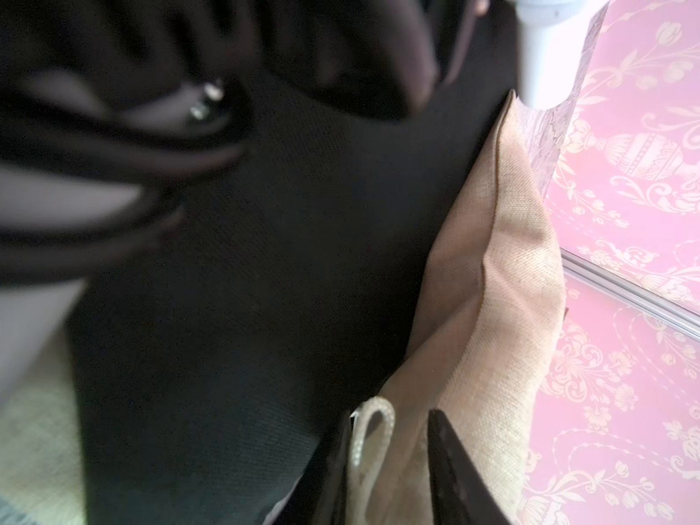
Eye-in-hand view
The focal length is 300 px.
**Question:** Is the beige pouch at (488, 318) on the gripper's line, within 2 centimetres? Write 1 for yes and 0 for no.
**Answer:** 0

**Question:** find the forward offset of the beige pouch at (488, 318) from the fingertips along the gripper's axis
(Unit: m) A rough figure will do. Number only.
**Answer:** 0.05

